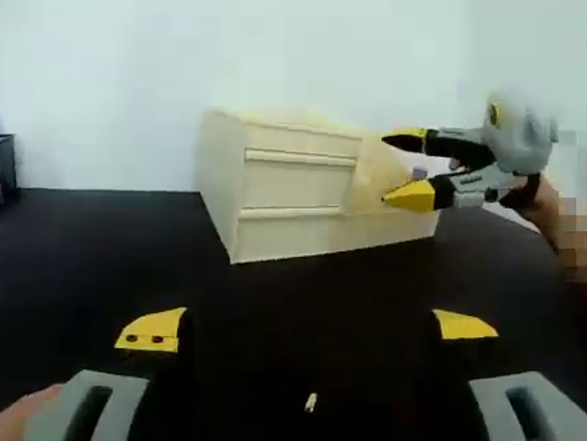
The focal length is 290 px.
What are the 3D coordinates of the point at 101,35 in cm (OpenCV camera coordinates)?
(-30.2, -26.5, 28.9)

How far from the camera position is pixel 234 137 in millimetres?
269

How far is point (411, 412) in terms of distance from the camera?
0.143 m

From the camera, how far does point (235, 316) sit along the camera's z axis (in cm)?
21.9

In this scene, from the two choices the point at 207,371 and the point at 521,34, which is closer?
the point at 207,371

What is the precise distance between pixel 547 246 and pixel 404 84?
0.529m

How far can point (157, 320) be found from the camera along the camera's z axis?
100 mm

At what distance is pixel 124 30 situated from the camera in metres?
0.304

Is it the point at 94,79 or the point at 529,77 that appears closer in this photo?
the point at 94,79

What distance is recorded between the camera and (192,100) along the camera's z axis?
0.409 m

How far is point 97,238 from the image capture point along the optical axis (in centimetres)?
26.9

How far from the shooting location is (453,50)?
0.615 meters

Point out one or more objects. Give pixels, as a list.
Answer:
- black table (51,268)

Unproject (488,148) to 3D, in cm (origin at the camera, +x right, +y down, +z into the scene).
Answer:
(21.2, -7.3, 25.0)

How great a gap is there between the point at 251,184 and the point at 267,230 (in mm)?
54

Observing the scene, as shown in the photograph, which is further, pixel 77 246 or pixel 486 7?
pixel 486 7

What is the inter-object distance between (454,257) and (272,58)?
446 mm

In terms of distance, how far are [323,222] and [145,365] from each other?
26.2 cm
